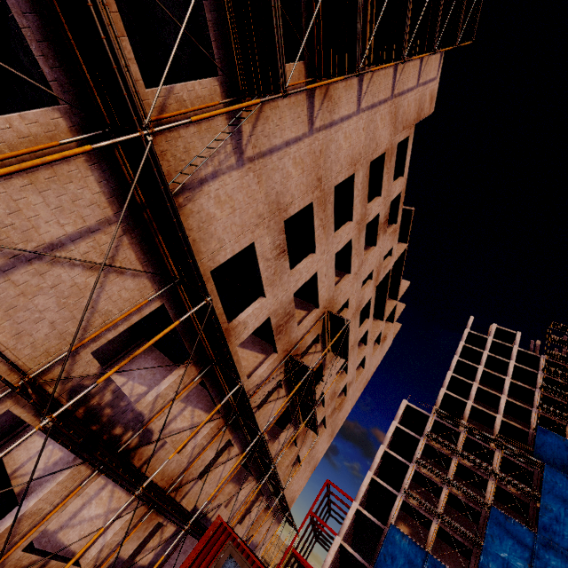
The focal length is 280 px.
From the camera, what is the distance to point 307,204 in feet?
41.9

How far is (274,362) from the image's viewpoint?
15.1 m

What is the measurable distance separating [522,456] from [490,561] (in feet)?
43.3

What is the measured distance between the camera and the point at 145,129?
502 centimetres

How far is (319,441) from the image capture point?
26656 mm

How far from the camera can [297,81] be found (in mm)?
9906

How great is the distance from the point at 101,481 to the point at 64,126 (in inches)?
518

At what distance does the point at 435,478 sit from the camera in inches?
1527

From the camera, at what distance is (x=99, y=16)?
165 inches

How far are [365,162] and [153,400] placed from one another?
15.3 m

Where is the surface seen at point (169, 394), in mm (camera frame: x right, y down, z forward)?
(-3981, 3857, 9914)

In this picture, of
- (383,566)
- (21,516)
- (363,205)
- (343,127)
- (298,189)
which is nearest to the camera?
(21,516)

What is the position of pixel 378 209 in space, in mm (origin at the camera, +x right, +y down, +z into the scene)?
(6557, -5141, 19703)

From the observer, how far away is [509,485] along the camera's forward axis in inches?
1330

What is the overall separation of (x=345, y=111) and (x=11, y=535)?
59.2ft

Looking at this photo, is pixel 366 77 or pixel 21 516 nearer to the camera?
pixel 21 516

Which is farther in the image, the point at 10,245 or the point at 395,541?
the point at 395,541

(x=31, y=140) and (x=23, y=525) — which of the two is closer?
(x=31, y=140)

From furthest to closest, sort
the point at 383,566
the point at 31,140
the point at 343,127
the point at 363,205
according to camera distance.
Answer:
the point at 383,566 > the point at 363,205 > the point at 343,127 > the point at 31,140

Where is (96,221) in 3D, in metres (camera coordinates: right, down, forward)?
(-4.26, -1.42, 6.44)

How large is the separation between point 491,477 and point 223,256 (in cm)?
4464

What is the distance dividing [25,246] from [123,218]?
1.96 metres

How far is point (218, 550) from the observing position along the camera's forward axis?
1064 centimetres
